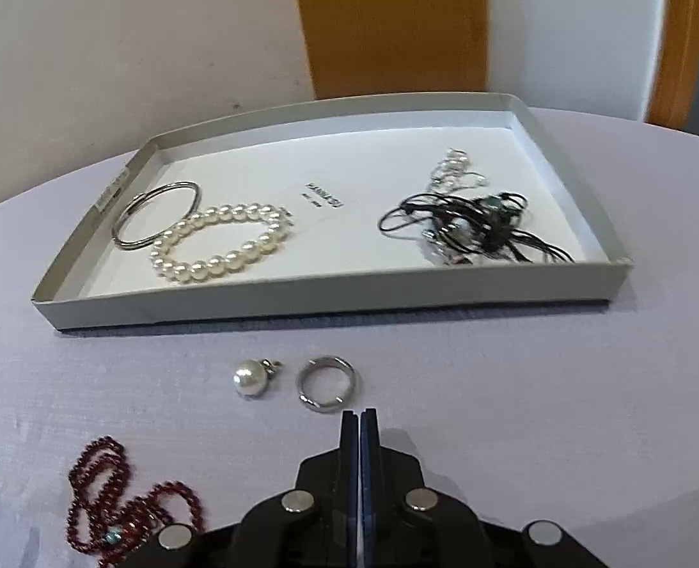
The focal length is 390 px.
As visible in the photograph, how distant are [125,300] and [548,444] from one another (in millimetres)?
186

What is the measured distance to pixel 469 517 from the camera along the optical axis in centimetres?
6.6

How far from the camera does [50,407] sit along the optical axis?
0.152 meters

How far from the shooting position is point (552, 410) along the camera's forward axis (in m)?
0.125

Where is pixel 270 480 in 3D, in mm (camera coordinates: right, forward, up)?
(-28, 122, -67)

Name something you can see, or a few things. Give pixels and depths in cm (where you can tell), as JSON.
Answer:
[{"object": "shallow grey cardboard tray", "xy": [296, 307], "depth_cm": 16.2}, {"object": "thin metal bangle", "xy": [155, 215]}, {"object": "white pearl bracelet", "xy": [222, 250]}, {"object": "silver ring", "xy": [327, 386]}, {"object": "round table", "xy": [648, 419], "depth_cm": 11.3}, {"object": "loose pearl earring", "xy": [253, 379], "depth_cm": 14.2}]

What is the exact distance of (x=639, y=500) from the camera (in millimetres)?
93

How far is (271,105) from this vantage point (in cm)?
37.3

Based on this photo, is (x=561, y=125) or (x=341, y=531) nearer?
(x=341, y=531)

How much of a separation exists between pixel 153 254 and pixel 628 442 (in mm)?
249

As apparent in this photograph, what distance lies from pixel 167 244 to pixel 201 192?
0.062 meters

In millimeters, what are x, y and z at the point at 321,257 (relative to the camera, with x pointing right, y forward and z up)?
(-14, 195, 13)

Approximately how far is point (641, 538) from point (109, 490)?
199 mm

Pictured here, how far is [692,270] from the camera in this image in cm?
16.1

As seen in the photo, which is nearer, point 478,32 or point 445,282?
point 445,282

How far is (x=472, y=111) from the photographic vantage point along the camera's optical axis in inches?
10.85

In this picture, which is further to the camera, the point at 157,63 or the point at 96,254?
the point at 157,63

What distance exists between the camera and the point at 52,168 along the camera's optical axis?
40.3 cm
